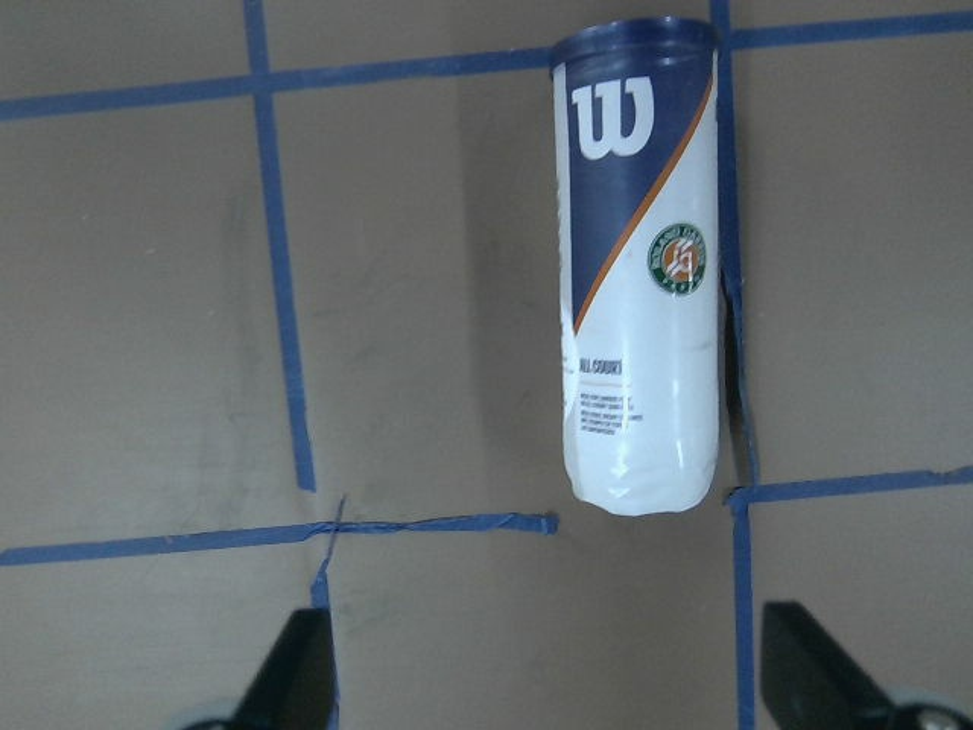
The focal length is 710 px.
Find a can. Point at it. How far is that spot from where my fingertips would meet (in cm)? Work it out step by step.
Where the fingertips would meet: at (542, 622), depth ≈ 16.0 cm
Can: at (633, 79), depth ≈ 29.4 cm
Ahead = object depth - fingertip depth = 29.4 - 16.0 = 13.4 cm
Right of the fingertips ≈ 4.8 cm
Down from the fingertips ≈ -17.8 cm
Total distance = √(ahead² + right² + down²) = √(13.4² + 4.8² + (-17.8)²) = 22.8 cm
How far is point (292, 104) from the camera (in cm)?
36.4
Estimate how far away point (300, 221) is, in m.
0.372
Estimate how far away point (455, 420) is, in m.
0.386
